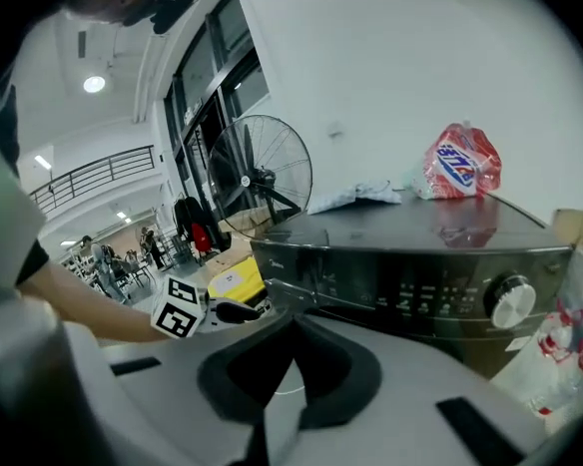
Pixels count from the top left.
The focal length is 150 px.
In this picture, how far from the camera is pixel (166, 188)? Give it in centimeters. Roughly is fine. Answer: 335 centimeters
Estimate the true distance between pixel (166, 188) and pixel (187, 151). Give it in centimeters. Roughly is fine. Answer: 158 centimeters
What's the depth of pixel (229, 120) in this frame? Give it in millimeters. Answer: 1629 millimeters
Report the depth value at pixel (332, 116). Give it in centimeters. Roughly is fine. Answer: 78 centimeters
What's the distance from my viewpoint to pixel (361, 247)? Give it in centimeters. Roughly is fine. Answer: 19 centimeters
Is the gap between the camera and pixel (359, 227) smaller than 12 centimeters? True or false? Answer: false
